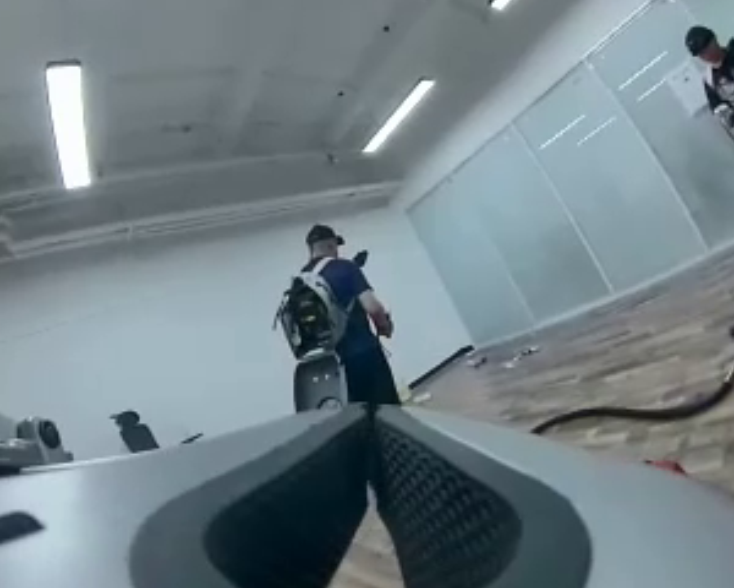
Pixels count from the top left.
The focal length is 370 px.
3D dist the spot at (593, 329) to the spot at (698, 199):
5.6 feet.
distance from camera to the hose:
4.5 feet.
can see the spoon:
N.
